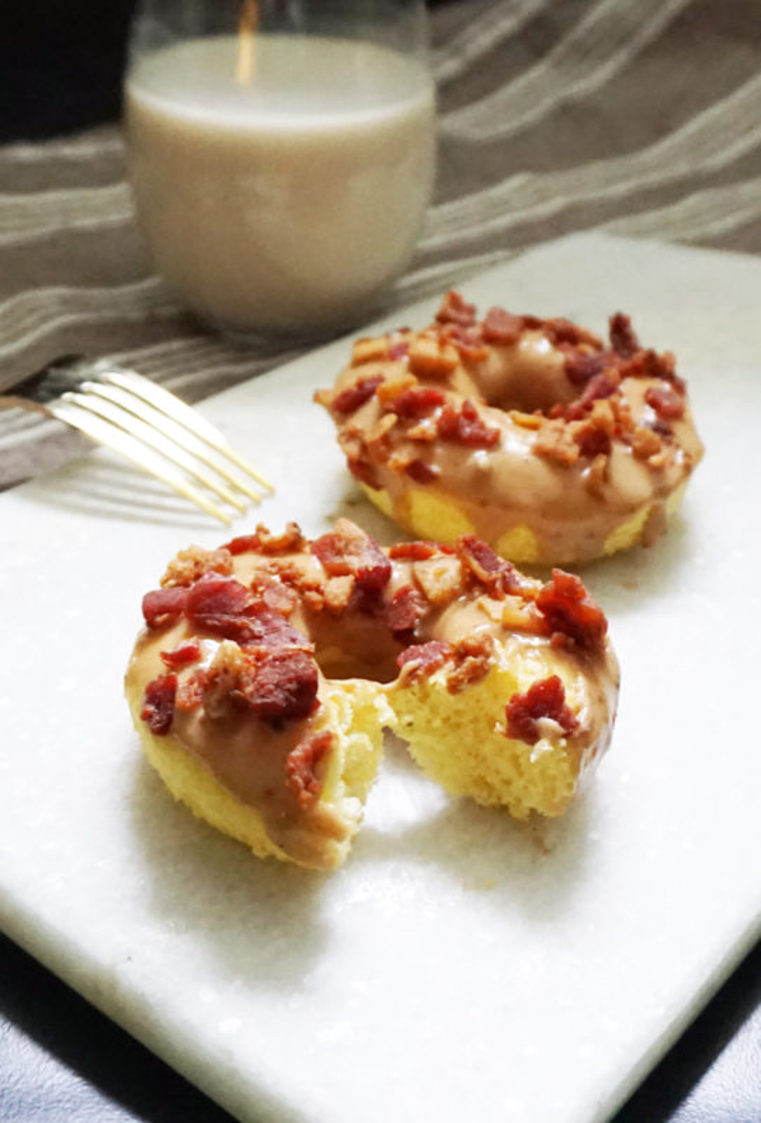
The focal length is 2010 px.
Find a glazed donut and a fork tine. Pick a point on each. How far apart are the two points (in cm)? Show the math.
Glazed donut: pixel (361, 667), depth ≈ 33.0 cm
Fork tine: pixel (152, 441), depth ≈ 39.6 cm
Offset in the image plane ≈ 5.9 cm
Depth offset = 39.6 - 33.0 = 6.6 cm
Distance = √(offset in the image plane² + depth offset²) = √(5.9² + 6.6²) = 8.9 cm
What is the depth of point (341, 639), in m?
0.327
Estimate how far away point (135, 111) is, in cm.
45.2
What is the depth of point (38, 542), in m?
0.371
